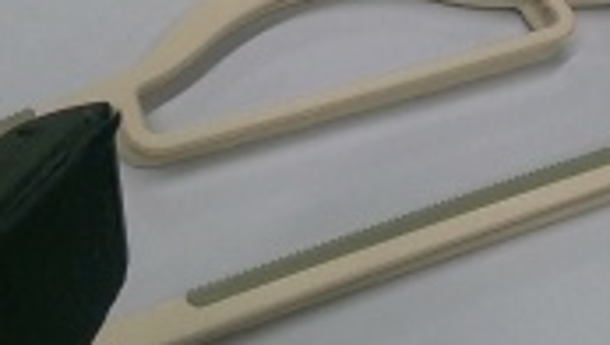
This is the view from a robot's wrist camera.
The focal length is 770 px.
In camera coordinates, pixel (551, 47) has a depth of 26.1 centimeters.
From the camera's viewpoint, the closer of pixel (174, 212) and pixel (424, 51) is pixel (174, 212).
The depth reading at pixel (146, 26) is 26.4 centimeters.
